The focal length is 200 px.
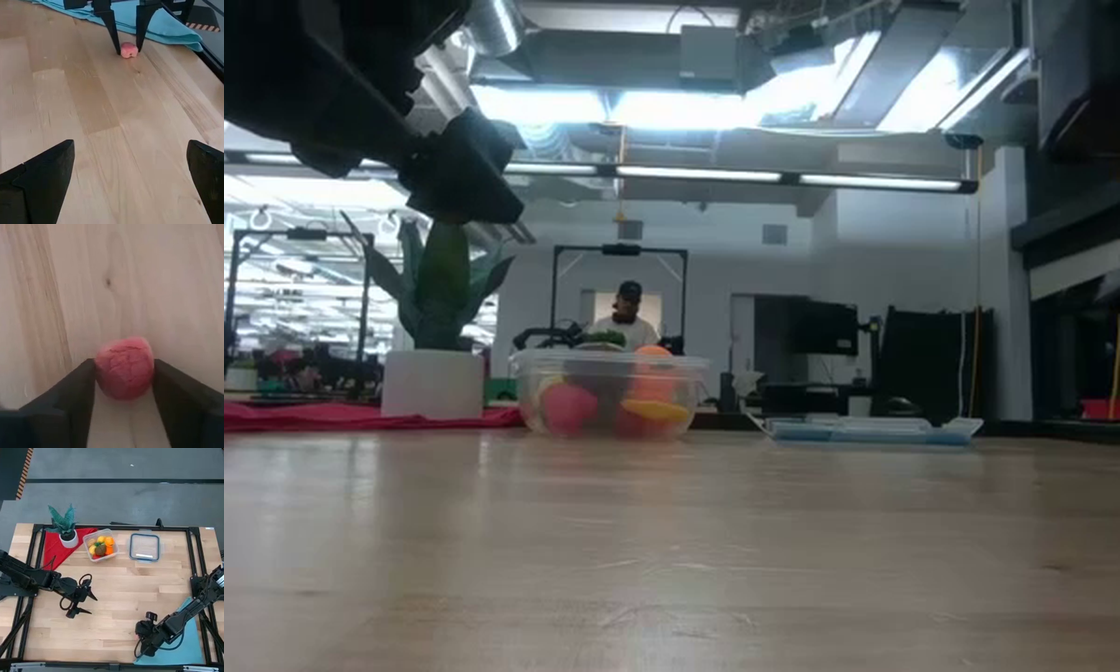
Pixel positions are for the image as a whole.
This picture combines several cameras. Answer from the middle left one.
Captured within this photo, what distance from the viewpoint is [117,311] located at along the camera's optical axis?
10.9 cm

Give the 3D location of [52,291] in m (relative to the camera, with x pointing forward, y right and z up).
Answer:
(0.113, -0.034, 0.025)

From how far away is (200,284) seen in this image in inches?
4.13

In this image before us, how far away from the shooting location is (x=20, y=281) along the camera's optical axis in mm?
115

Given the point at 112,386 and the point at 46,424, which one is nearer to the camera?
the point at 46,424

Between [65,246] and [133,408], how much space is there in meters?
0.096

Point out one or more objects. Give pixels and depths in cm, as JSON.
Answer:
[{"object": "small pink-red toy fruit", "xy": [124, 368], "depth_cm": 9.0}]

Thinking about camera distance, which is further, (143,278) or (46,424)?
(143,278)

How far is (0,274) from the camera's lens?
116 millimetres

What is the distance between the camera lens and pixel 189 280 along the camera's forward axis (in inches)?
4.15

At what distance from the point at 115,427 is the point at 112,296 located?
0.228 ft

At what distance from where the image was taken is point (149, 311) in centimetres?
10.7

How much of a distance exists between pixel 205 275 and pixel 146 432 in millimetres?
87

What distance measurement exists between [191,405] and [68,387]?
0.146ft

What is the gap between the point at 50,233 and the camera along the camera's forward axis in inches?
4.48

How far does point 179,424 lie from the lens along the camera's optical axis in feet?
0.283

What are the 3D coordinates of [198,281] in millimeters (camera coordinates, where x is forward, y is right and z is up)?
(105, 45, 29)

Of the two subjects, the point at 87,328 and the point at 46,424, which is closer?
the point at 46,424
